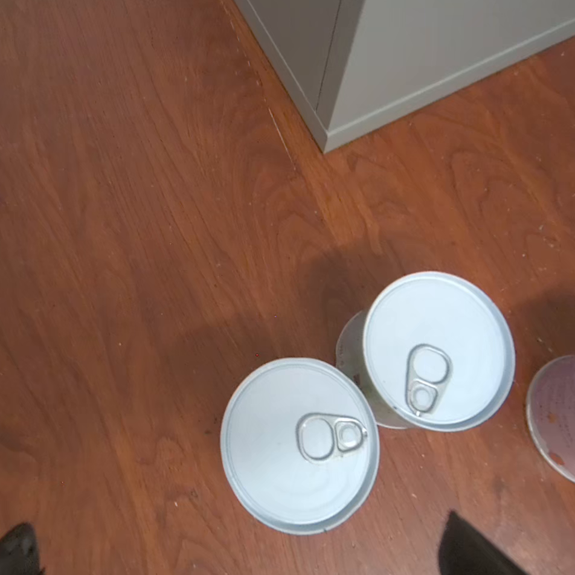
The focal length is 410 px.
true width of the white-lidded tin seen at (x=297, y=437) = 75 mm
